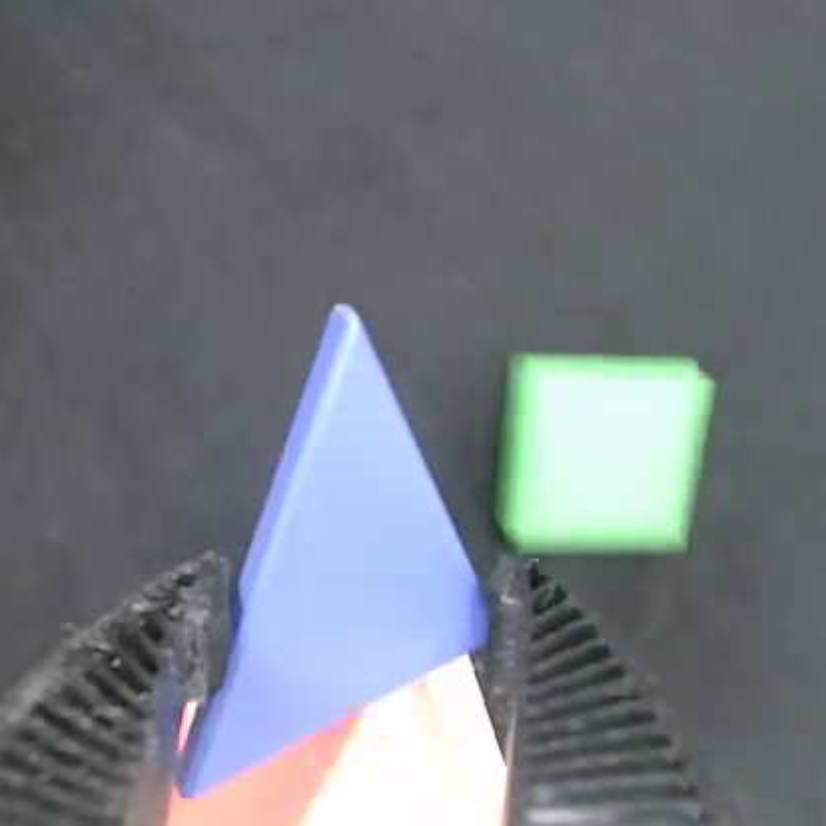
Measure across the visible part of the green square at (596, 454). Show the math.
Real span ≈ 3.9 cm
Edges: (496, 452), (702, 457)
Apparent span = √((702 − 496)² + (457 − 452)²) = 206 px
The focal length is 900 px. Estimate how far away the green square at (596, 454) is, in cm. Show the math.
Depth = focal length × real span ÷ apparent span = 900 × 3.9 ÷ 206 = 17.0 cm
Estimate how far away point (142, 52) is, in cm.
15.6
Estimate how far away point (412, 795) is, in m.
0.199
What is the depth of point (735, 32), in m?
0.172
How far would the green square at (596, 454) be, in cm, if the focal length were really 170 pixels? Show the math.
Depth = focal length × real span ÷ apparent span = 170 × 3.9 ÷ 206 = 3.2 cm
